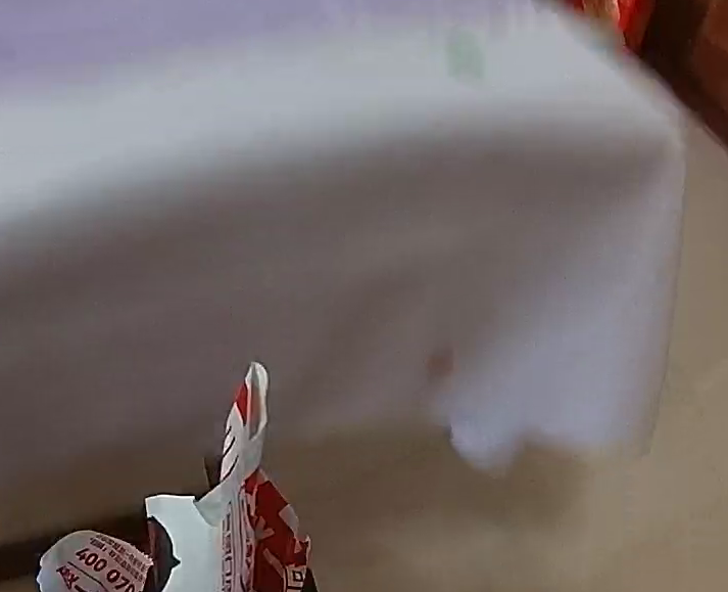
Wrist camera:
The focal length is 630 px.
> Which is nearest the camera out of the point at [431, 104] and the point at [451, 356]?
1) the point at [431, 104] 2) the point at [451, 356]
1
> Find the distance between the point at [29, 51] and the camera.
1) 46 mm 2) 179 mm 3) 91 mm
2
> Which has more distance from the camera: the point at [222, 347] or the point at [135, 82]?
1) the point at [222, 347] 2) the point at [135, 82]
1
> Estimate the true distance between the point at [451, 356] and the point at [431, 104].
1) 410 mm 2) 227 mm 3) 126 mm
3
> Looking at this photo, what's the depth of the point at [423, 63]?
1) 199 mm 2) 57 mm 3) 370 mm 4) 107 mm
1
